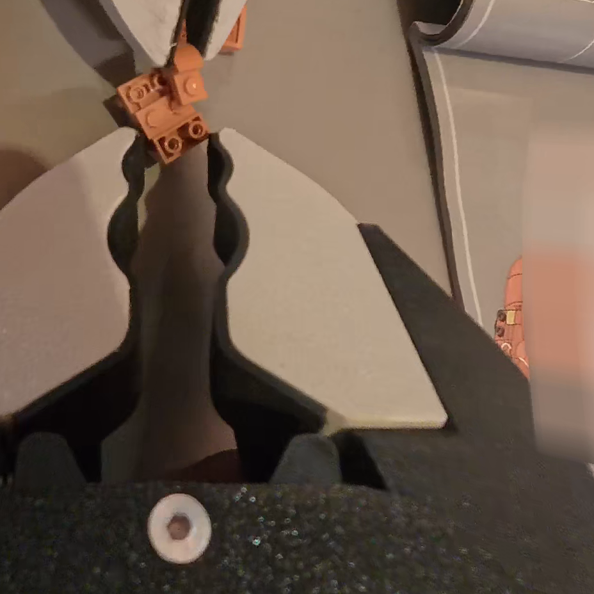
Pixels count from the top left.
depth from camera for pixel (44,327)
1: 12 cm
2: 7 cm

2

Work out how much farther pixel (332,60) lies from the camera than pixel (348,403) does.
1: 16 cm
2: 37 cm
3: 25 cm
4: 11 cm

4

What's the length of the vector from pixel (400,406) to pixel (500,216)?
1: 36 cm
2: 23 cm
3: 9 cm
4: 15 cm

4

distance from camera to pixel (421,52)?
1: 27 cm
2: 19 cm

2

